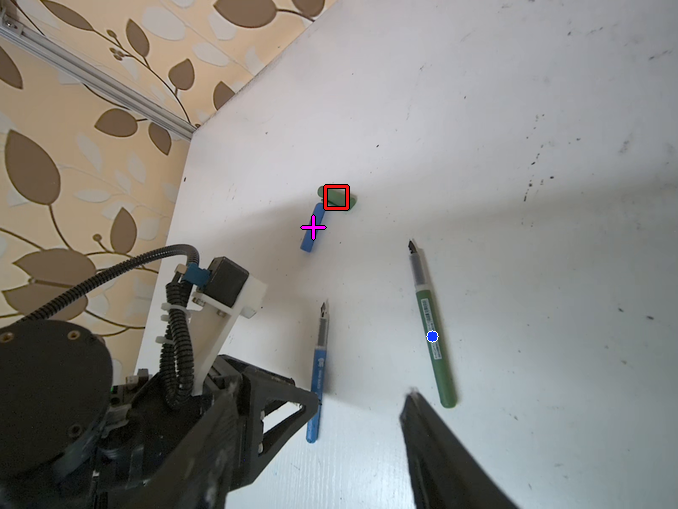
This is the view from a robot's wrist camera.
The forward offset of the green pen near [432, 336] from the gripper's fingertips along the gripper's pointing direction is 10.3 centimeters.
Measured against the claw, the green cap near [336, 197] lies right.
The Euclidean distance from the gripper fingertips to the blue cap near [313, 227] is 26.2 centimeters.
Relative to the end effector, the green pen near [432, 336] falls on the right.
